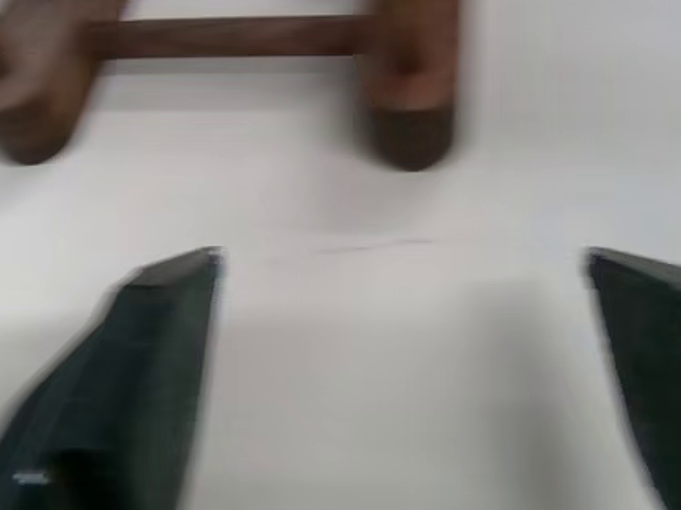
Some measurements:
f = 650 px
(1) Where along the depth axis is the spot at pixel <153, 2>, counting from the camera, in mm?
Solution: Close to 188 mm.
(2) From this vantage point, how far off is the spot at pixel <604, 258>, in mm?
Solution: Depth: 95 mm.
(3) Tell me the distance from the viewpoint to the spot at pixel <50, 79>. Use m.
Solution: About 0.153 m.
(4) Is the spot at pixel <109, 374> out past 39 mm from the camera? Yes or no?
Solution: Yes.
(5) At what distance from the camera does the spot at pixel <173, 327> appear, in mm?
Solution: Around 79 mm.
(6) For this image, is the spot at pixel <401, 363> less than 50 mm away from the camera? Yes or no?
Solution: No.
